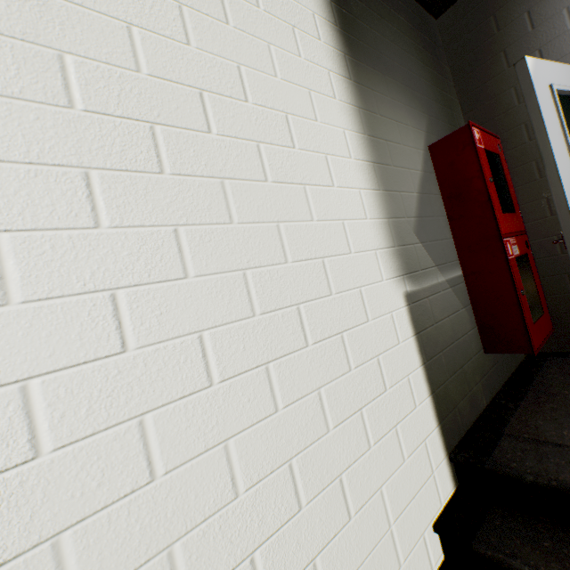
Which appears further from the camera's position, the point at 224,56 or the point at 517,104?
the point at 517,104

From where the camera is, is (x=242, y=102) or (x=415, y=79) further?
(x=415, y=79)

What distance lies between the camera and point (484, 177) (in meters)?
1.90

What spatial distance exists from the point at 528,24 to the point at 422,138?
57.0 inches

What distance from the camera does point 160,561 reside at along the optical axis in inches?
27.7

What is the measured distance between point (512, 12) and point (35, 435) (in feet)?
13.1

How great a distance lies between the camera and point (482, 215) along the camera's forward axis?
1.95 metres

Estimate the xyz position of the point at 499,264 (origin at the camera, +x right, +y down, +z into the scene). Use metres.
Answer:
(1.45, -0.14, 1.92)

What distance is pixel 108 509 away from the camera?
662 millimetres

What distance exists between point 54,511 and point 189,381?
14.4 inches

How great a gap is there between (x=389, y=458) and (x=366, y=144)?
5.29ft

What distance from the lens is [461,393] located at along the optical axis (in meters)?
1.77

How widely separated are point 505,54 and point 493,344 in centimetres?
250

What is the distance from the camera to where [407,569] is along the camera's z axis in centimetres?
121

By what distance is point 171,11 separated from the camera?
3.31ft

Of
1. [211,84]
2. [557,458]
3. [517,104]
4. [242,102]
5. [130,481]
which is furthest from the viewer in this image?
[517,104]

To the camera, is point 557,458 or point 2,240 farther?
point 557,458

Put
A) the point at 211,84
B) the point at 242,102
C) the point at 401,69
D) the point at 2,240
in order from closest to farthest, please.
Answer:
the point at 2,240 < the point at 211,84 < the point at 242,102 < the point at 401,69

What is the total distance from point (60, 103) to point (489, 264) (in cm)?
237

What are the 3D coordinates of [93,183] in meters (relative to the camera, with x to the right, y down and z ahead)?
(-0.52, -0.27, 0.77)

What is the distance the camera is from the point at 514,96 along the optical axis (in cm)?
247

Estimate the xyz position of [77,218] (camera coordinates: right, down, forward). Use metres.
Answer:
(-0.53, -0.17, 0.73)

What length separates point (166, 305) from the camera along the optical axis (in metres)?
0.82
